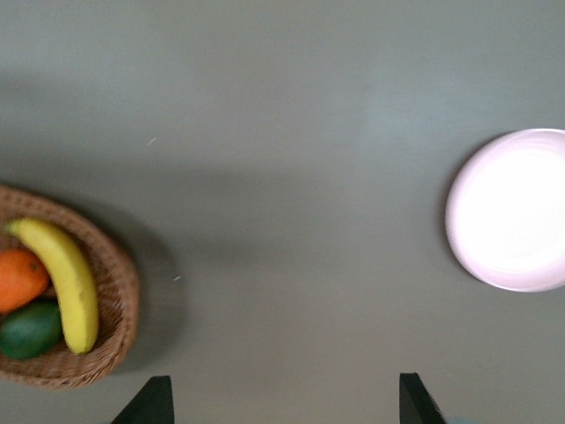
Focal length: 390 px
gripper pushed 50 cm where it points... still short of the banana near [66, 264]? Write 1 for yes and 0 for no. 0
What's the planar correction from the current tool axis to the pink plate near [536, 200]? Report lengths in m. 0.289 m to the right, 0.074 m up
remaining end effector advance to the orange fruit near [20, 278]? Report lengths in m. ~0.291 m
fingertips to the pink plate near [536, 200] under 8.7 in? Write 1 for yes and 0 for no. 0
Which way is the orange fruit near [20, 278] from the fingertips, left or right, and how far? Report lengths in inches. 13.0 in to the left
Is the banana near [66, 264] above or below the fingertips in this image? above
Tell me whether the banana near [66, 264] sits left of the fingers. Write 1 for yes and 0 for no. 1
